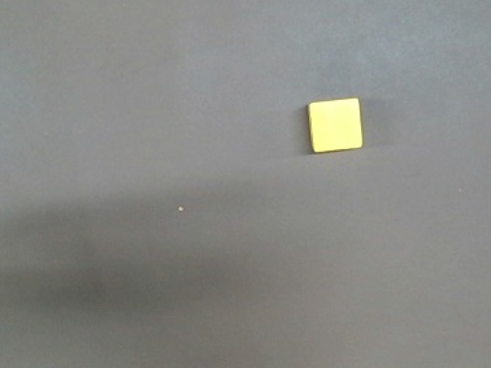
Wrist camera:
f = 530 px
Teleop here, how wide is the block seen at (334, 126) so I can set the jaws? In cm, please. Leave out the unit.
5.4
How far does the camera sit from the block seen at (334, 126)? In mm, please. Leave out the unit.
529
